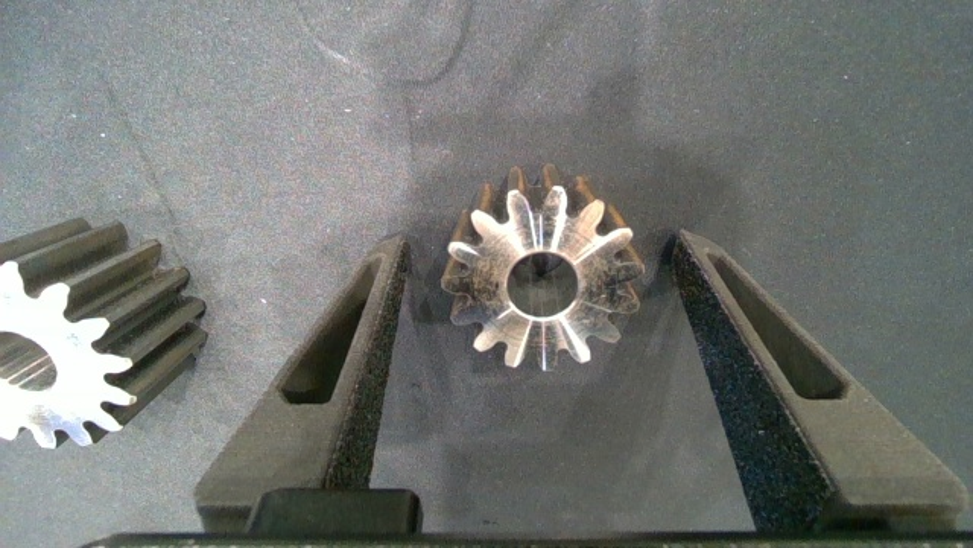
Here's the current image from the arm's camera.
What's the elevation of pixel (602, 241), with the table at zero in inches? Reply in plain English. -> Its height is 0.9 in.
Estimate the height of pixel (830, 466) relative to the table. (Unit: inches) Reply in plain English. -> It's 2.6 in up.
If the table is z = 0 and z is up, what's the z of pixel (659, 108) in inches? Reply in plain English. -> Its height is 0.0 in.
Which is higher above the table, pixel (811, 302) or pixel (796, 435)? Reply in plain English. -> It's pixel (796, 435).
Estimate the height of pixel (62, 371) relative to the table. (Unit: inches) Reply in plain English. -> Its height is 1.2 in.
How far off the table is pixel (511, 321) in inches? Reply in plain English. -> It's 0.9 in up.
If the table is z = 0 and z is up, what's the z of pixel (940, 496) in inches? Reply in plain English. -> It's 2.7 in up.
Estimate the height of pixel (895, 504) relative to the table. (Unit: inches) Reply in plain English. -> It's 2.8 in up.
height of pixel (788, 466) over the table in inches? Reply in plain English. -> Its height is 2.4 in.
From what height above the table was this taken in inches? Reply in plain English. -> The camera is at 4.7 in.
